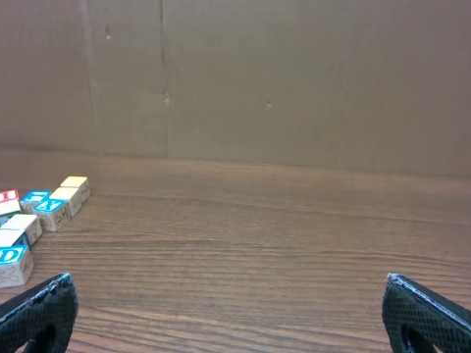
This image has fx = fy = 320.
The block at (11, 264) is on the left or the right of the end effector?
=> With the gripper as reference, the block at (11, 264) sits to the left.
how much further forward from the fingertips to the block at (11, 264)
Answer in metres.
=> Only counting the approach direction, the block at (11, 264) is forward of the fingertip plane by 0.178 m.
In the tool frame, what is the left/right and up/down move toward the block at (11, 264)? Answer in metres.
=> The in-plane displacement from the gripper axis to the block at (11, 264) amounts to 0.219 m to the left and 0.142 m down.
